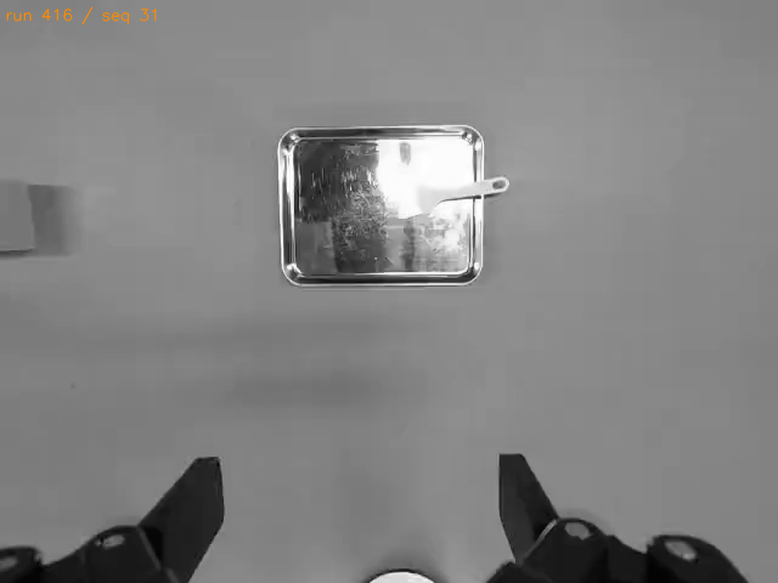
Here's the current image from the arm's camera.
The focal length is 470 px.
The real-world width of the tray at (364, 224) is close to 0.268 m.
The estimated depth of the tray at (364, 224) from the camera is 0.635 m.
